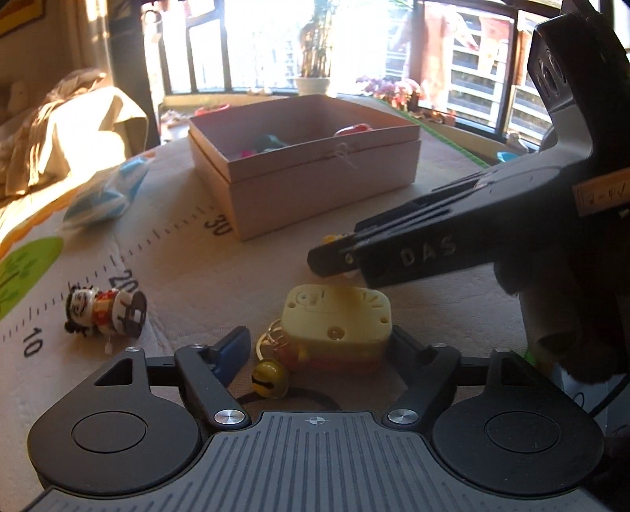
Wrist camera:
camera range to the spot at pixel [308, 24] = 1554mm
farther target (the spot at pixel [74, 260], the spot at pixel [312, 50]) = The spot at pixel [312, 50]
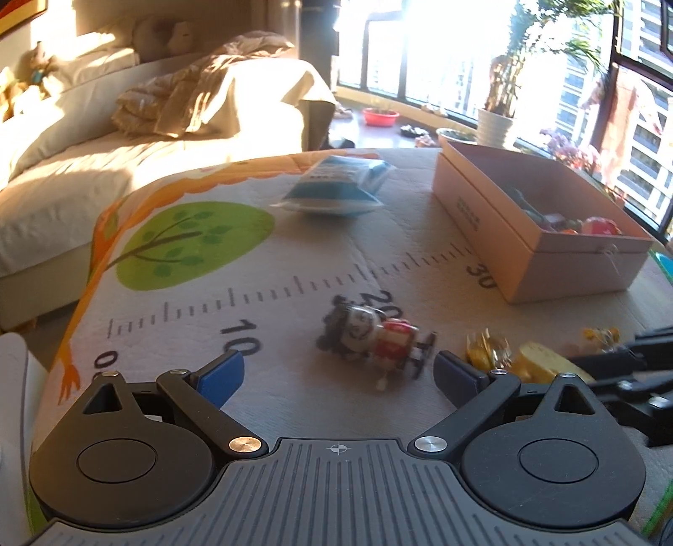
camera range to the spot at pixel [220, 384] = 113mm
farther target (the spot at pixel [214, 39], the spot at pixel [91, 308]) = The spot at pixel [214, 39]
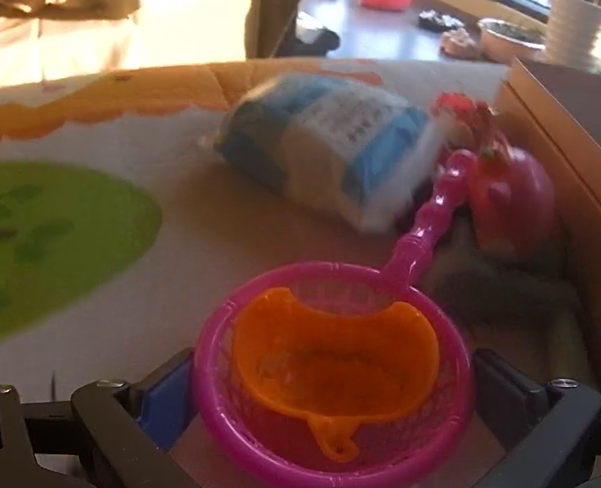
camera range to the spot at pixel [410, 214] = 229mm
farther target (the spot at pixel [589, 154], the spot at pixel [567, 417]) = The spot at pixel [589, 154]
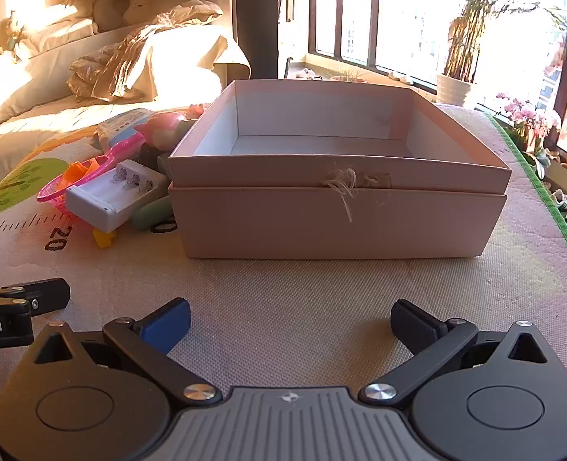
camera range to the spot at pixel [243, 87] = 301mm
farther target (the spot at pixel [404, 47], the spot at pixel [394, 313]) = The spot at pixel [404, 47]
